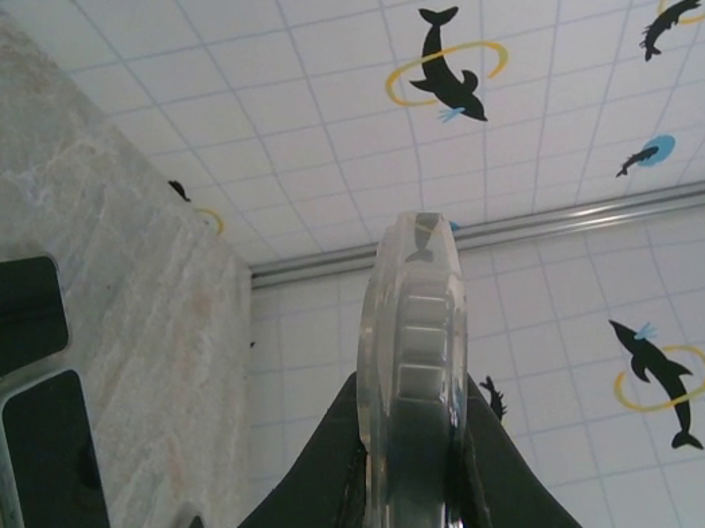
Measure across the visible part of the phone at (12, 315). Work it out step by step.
Physical size: about 6.7 cm
Edge pixels: (4, 263), (21, 366)
Apparent size = sqrt((21 - 4)^2 + (366 - 263)^2) = 104 px
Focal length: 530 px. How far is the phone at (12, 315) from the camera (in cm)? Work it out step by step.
Depth = focal length * physical size / apparent size = 530 * 6.7 / 104 = 34.1 cm
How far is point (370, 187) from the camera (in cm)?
70.7
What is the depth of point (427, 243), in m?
0.089
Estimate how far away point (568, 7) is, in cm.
49.6
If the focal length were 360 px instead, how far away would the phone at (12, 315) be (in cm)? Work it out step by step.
Depth = focal length * physical size / apparent size = 360 * 6.7 / 104 = 23.2 cm
